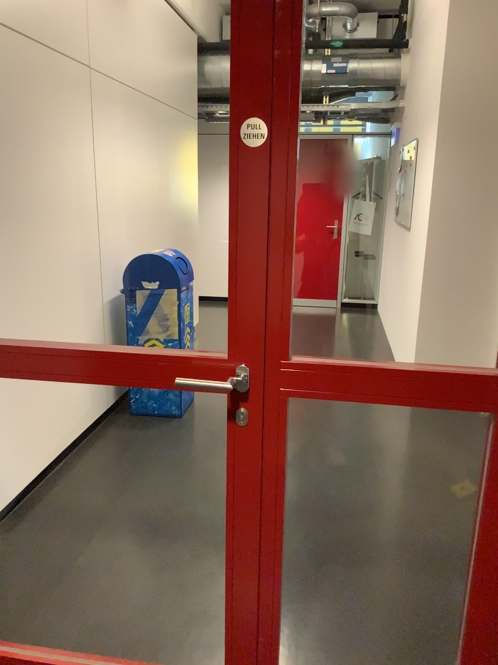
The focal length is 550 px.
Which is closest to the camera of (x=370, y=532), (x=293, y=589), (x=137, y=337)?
(x=293, y=589)

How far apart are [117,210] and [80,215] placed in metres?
0.54

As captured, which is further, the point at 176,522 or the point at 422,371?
the point at 176,522

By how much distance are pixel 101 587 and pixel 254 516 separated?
1024 millimetres

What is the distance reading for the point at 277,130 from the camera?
119cm

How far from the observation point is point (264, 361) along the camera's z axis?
1.34 m

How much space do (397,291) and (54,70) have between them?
2873mm

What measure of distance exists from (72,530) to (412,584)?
1.47m

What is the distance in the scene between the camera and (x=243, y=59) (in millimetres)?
1176

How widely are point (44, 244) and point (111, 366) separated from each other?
157 cm

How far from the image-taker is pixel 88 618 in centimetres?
196

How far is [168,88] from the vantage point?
4781mm

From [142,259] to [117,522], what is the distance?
1.67 meters

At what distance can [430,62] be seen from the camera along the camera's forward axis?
3818 mm

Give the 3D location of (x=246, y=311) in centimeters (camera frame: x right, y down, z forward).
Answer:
(-1, -4, 131)

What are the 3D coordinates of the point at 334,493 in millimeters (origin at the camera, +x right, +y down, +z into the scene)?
(432, 833, 2830)

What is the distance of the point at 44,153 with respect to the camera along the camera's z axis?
2686 mm

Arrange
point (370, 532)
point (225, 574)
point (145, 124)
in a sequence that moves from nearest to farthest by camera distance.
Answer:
1. point (225, 574)
2. point (370, 532)
3. point (145, 124)

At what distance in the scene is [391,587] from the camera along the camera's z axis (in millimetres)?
2166

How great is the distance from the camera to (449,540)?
245cm

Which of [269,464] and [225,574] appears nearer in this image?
[269,464]

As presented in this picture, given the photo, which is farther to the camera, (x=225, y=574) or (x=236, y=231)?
(x=225, y=574)

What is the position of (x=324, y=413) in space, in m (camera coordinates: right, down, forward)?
(0.50, 0.55, 3.71)
